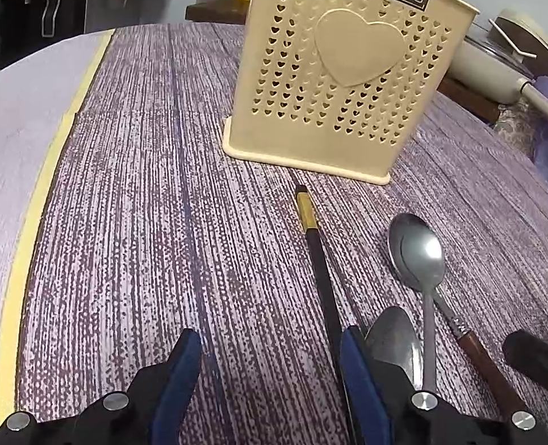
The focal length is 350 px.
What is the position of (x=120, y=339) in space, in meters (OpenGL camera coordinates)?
(-0.063, -0.047, -0.128)

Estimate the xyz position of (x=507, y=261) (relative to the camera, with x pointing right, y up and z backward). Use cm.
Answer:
(18.8, -2.9, -23.4)

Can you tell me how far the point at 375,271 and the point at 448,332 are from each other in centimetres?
5.6

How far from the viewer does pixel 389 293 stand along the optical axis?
0.595 feet

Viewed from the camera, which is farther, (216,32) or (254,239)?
(216,32)

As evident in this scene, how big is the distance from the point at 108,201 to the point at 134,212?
0.060ft

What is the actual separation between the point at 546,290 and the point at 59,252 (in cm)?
34.5

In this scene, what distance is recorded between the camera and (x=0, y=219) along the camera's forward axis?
15.2 centimetres

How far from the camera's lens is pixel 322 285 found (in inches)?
6.78

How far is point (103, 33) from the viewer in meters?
0.413

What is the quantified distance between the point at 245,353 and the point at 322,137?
15.5cm

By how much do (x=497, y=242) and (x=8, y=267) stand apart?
0.340m

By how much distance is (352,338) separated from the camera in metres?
0.103

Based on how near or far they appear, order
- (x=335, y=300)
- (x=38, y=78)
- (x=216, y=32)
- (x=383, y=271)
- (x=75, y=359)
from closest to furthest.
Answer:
(x=75, y=359) < (x=335, y=300) < (x=383, y=271) < (x=38, y=78) < (x=216, y=32)

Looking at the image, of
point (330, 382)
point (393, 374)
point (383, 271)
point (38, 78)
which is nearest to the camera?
point (393, 374)

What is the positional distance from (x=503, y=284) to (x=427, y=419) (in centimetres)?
20.0

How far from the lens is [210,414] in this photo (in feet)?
0.378

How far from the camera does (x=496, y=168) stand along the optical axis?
1.217ft

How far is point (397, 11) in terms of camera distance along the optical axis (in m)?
0.168

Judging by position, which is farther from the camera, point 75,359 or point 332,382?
point 332,382

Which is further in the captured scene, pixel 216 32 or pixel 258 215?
pixel 216 32

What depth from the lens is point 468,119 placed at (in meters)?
0.497

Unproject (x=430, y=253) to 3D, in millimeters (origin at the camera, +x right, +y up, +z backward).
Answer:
(91, -17, -188)
